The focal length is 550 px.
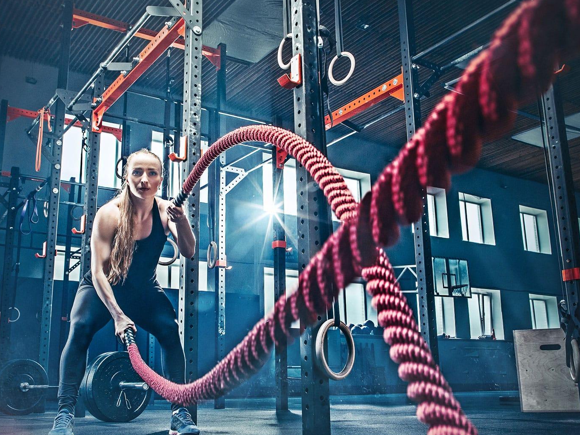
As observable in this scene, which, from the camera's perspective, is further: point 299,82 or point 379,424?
point 379,424

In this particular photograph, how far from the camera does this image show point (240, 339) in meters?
8.40

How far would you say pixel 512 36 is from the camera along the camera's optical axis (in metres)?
0.46

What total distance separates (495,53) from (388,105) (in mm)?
9896

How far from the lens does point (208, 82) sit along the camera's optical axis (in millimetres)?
9033

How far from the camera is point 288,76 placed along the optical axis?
2329 mm

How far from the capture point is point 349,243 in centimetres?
68

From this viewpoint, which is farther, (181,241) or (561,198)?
(561,198)

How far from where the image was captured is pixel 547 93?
370 cm

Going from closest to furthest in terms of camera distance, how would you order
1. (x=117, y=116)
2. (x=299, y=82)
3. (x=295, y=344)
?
(x=299, y=82)
(x=117, y=116)
(x=295, y=344)

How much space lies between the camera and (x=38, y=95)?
26.7 feet

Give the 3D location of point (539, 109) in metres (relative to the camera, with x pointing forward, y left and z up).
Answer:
(3.67, -1.68, 0.72)

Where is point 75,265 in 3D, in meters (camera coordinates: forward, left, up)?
(6.42, 2.52, -0.56)

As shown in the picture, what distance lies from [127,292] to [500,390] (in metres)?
9.67

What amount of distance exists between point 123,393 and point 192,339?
0.53 m

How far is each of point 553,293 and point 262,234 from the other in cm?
782

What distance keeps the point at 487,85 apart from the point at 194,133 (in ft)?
8.73

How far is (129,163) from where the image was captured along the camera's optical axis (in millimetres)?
2713

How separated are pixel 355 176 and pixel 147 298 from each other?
343 inches

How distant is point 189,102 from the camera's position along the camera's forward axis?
121 inches

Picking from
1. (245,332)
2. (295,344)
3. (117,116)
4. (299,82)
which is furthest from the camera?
(245,332)

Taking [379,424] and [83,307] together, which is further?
[379,424]

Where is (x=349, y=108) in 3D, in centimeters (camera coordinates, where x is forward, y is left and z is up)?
(503, -54, 100)
